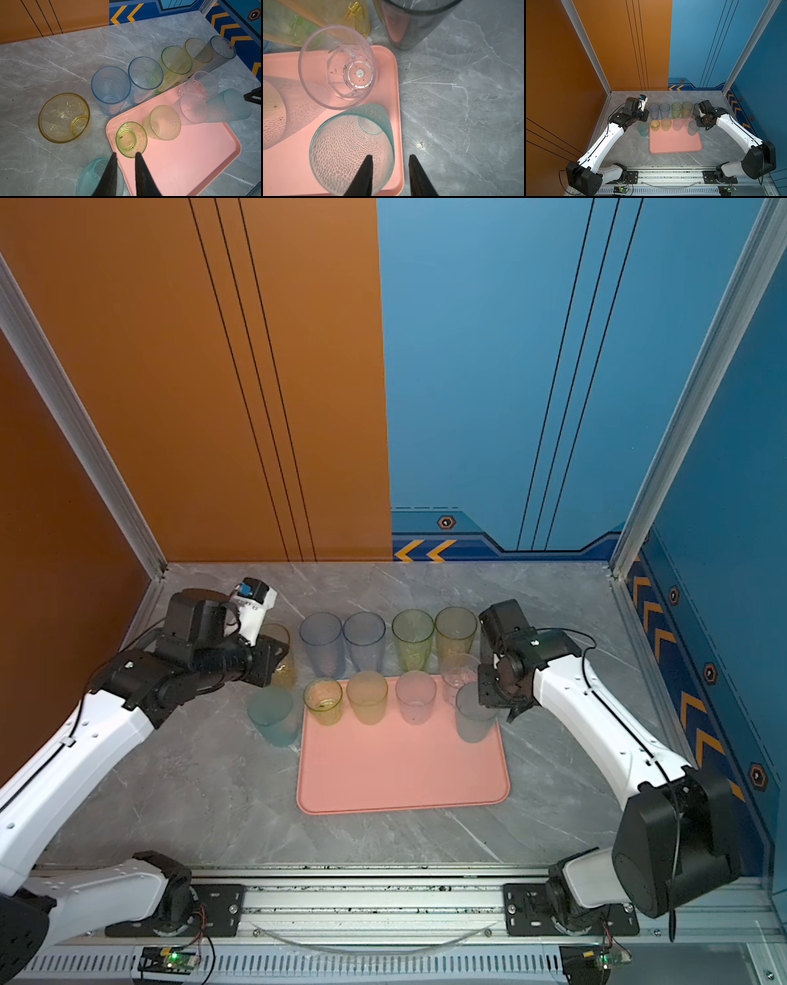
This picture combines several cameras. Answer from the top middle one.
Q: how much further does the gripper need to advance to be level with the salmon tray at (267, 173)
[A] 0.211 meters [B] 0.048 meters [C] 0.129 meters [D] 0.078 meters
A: D
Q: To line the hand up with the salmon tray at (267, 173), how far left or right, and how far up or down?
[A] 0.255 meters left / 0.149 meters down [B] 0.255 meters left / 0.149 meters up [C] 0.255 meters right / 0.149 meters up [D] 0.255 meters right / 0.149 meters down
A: A
